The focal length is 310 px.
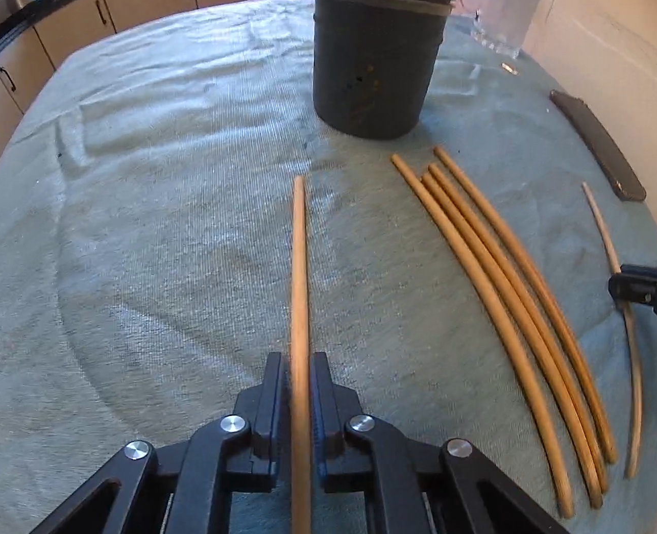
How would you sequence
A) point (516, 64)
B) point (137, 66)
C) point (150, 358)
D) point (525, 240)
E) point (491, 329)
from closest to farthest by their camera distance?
point (150, 358) < point (491, 329) < point (525, 240) < point (137, 66) < point (516, 64)

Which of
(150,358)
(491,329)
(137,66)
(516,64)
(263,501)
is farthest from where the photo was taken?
(516,64)

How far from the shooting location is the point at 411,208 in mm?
167

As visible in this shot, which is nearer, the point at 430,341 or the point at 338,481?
the point at 338,481

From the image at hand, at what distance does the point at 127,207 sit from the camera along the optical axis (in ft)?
0.50

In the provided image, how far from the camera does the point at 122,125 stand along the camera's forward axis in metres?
0.18

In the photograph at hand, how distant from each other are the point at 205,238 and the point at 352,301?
0.08 meters

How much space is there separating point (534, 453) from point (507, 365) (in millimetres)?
52

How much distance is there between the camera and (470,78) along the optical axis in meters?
0.25

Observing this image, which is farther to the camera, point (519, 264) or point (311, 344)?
point (519, 264)

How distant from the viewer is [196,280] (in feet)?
0.45

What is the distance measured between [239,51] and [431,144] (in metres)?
0.20

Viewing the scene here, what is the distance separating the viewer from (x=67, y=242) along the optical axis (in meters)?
0.14

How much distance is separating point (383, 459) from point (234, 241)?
119 mm

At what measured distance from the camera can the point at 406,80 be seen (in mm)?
152

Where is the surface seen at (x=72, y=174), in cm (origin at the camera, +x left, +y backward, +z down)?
(18.0, -16.1, -6.9)

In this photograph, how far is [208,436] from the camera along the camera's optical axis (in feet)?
0.22

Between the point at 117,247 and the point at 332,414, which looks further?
the point at 117,247

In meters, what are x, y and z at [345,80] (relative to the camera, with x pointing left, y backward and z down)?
(-0.012, -0.155, -0.105)

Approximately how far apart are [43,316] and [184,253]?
0.311 feet

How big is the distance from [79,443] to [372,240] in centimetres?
17.9

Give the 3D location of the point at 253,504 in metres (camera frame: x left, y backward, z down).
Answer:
(0.028, -0.097, 0.096)

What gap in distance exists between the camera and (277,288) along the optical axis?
5.51 inches
